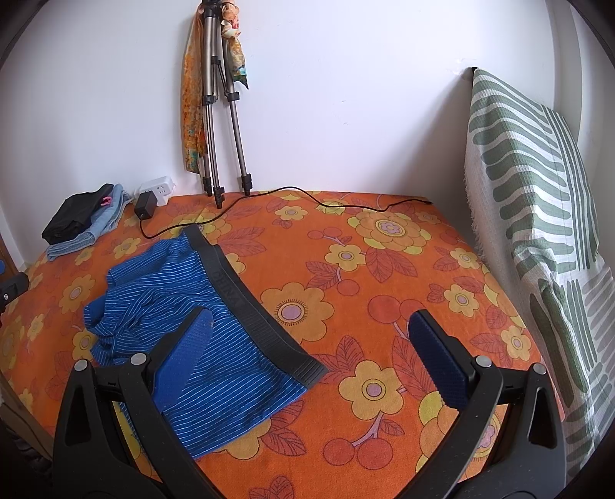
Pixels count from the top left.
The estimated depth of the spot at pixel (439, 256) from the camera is 15 inches.
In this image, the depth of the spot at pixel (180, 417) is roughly 6 inches.
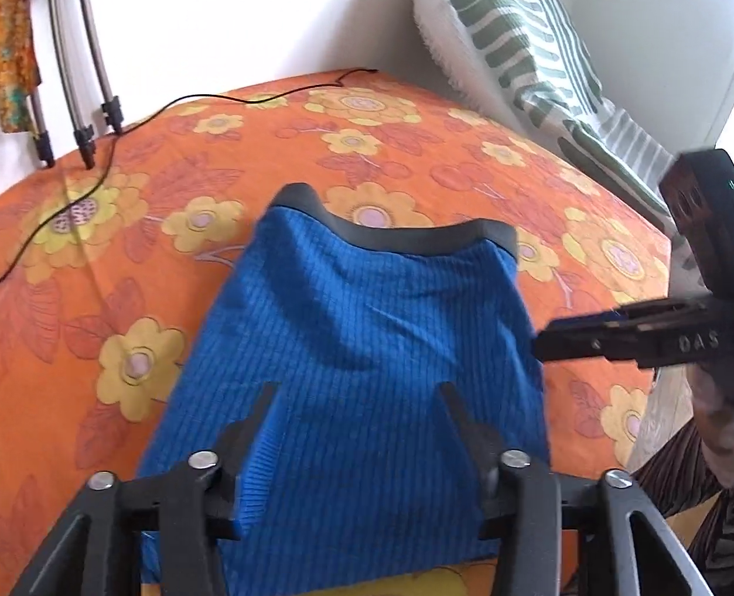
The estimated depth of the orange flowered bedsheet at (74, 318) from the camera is 8 inches.
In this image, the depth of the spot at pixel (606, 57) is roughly 29 inches.
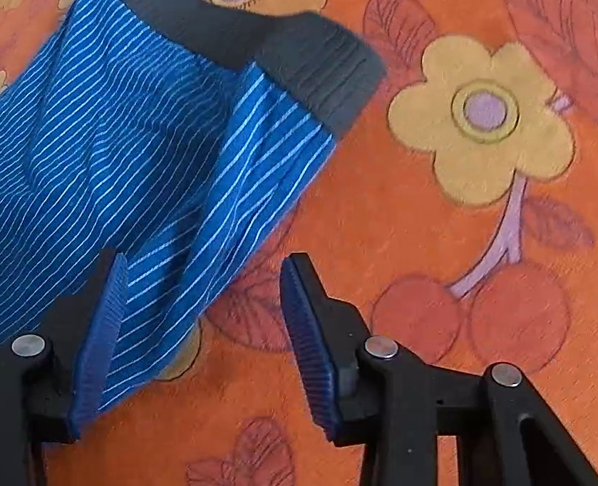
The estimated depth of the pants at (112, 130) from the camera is 7 inches.
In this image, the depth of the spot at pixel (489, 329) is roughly 5 inches.
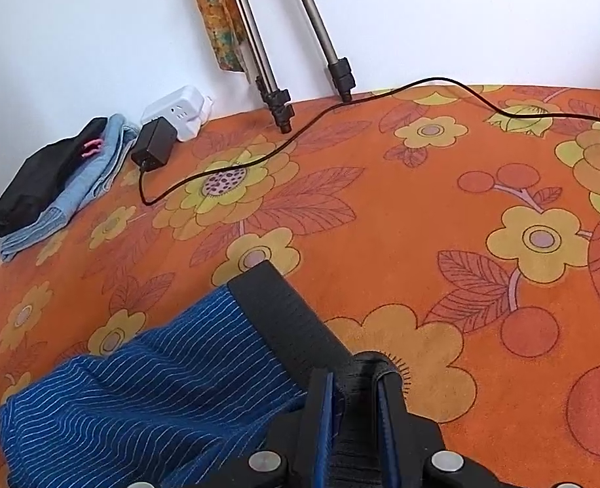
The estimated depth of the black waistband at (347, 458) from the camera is 4 inches.
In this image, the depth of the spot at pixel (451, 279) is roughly 9 inches.
